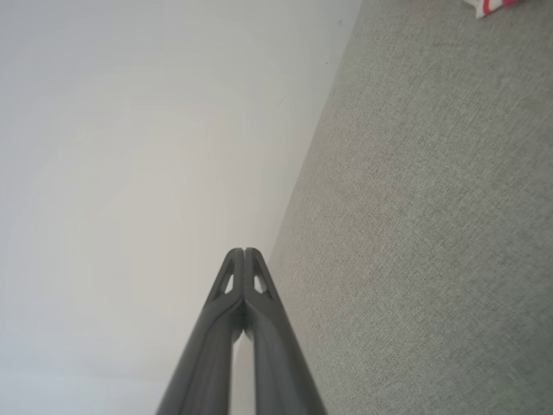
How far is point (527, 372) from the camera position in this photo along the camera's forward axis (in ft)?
0.41

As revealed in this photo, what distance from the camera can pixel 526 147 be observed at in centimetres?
13.5

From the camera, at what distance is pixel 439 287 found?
16.7 centimetres

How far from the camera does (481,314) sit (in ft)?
0.47

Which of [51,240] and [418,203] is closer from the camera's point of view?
[418,203]

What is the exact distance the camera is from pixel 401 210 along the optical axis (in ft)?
0.66

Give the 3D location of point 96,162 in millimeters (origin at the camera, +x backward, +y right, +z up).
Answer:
(-477, -325, 81)

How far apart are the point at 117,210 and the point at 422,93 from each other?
1.740ft

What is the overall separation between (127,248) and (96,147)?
219 mm

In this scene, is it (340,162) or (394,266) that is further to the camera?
(340,162)

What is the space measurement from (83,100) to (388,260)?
1.648 ft

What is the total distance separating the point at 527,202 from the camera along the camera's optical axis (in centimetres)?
13.3

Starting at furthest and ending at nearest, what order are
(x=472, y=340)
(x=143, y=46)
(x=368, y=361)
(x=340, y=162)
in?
(x=143, y=46), (x=340, y=162), (x=368, y=361), (x=472, y=340)

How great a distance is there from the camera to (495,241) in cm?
14.4

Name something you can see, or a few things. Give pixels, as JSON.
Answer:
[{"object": "garment", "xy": [492, 6]}]

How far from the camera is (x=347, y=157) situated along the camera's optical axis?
281 mm

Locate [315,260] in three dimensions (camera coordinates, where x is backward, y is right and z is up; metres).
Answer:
(-0.302, 0.040, -0.054)

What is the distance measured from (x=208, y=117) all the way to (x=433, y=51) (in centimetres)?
38.0
